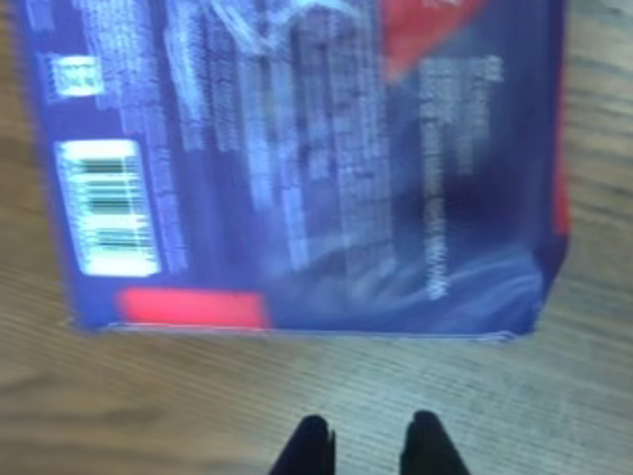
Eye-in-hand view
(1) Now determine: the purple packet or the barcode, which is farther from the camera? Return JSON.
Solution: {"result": "barcode"}
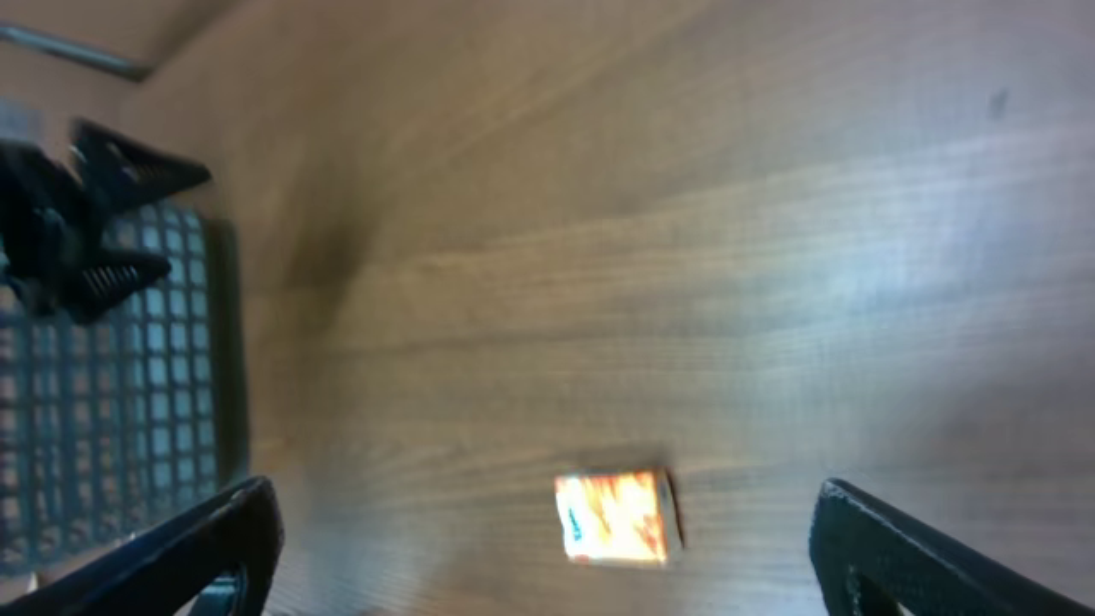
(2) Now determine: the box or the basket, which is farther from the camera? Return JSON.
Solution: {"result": "basket"}
